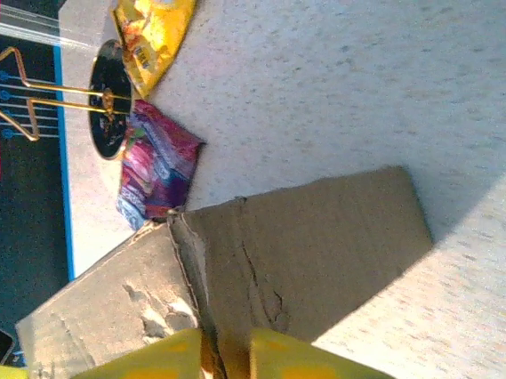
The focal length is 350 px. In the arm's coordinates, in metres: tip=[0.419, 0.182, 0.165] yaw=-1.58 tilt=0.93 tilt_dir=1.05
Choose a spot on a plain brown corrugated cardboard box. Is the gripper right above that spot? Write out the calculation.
Plain brown corrugated cardboard box: at (285, 262)
Where the gripper would land: (296, 320)
Gap right in the image ≈ -0.006 m
Gap up in the image ≈ 0.018 m
Image right, in the arm's axes = (cos(yaw), sin(yaw)) = (cos(-1.58), sin(-1.58)) = (-0.009, -1.000)
Image up, in the arm's axes = (-sin(yaw), cos(yaw)) = (1.000, -0.009)
Move = gap right · image right + gap up · image up = -0.006 · (-0.009, -1.000) + 0.018 · (1.000, -0.009) = (0.018, 0.006) m
Target = tip + move = (0.419, 0.182) + (0.018, 0.006) = (0.437, 0.188) m
Length of the move = √(0.018² + 0.006²) = 0.019 m
Lined up (within 0.02 m)? 0.019 < 0.02, so yes
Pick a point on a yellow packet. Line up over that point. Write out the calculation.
Yellow packet: at (151, 26)
Where the gripper would land: (296, 320)
Gap right in the image ≈ -0.265 m
Gap up in the image ≈ 0.221 m
Image right, in the arm's axes = (cos(yaw), sin(yaw)) = (cos(-1.58), sin(-1.58)) = (-0.009, -1.000)
Image up, in the arm's axes = (-sin(yaw), cos(yaw)) = (1.000, -0.009)
Move = gap right · image right + gap up · image up = -0.265 · (-0.009, -1.000) + 0.221 · (1.000, -0.009) = (0.223, 0.263) m
Target = tip + move = (0.419, 0.182) + (0.223, 0.263) = (0.642, 0.445) m
Length of the move = √(0.223² + 0.263²) = 0.345 m
Lined up to begin with (within 0.02 m)? 0.345 ≥ 0.02, so no
